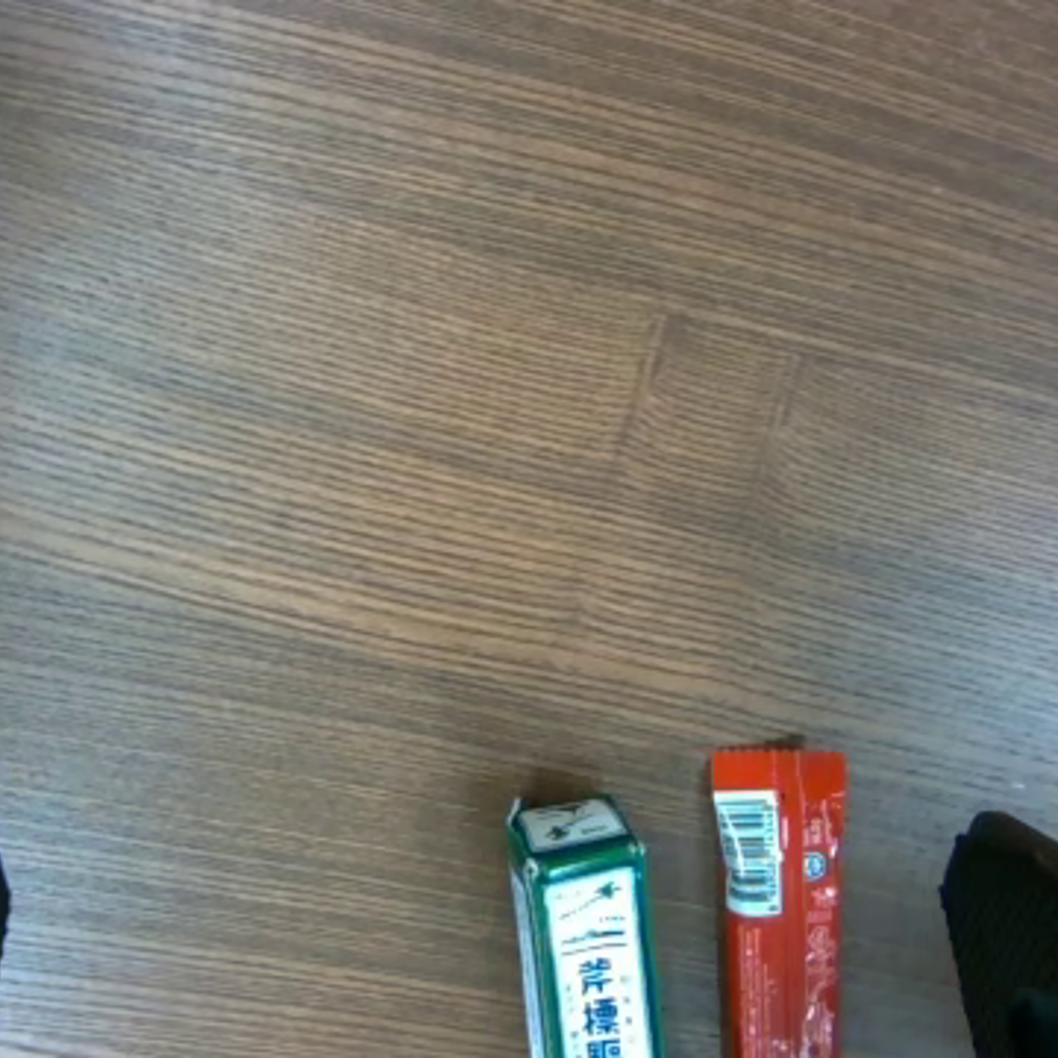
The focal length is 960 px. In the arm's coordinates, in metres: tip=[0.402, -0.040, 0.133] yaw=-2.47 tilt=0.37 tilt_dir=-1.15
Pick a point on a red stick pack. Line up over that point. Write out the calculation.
Red stick pack: pixel (777, 783)
Going straight down, the gripper lands at: (420, 610)
Error right in the picture ≈ 0.092 m
Error up in the picture ≈ -0.045 m
Picture right, in the arm's axes = (cos(yaw), sin(yaw)) = (cos(-2.47), sin(-2.47)) = (-0.783, -0.622)
Picture up, in the arm's axes = (-sin(yaw), cos(yaw)) = (0.622, -0.783)
Move = error right × picture right + error up × picture up = 0.092 × (-0.783, -0.622) + (-0.045) × (0.622, -0.783) = (-0.100, -0.022) m
Target = tip + move = (0.402, -0.040) + (-0.100, -0.022) = (0.302, -0.062) m
Length of the move = √((-0.100)² + (-0.022)²) = 0.102 m
Already lined up (within 0.02 m)? 0.102 ≥ 0.02, so no
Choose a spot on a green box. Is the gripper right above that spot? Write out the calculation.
Green box: pixel (580, 862)
Going straight down, the gripper lands at: (420, 610)
Error right in the picture ≈ 0.037 m
Error up in the picture ≈ -0.055 m
Picture right, in the arm's axes = (cos(yaw), sin(yaw)) = (cos(-2.47), sin(-2.47)) = (-0.783, -0.622)
Picture up, in the arm's axes = (-sin(yaw), cos(yaw)) = (0.622, -0.783)
Move = error right × picture right + error up × picture up = 0.037 × (-0.783, -0.622) + (-0.055) × (0.622, -0.783) = (-0.063, 0.020) m
Target = tip + move = (0.402, -0.040) + (-0.063, 0.020) = (0.339, -0.020) m
Length of the move = √((-0.063)² + 0.020²) = 0.066 m
Lined up (within 0.02 m)? 0.066 ≥ 0.02, so no
